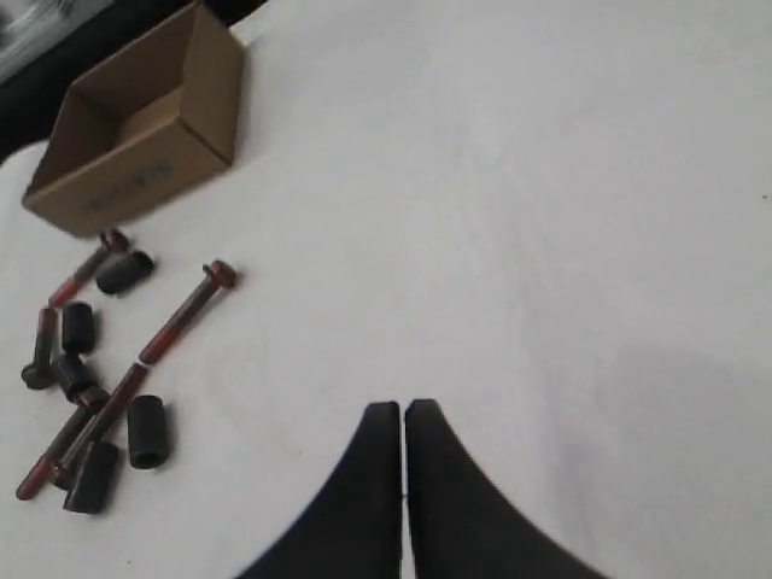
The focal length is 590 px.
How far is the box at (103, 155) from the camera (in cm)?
41.7
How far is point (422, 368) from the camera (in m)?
0.232
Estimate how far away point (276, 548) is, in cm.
7.3
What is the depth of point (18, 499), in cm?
33.4
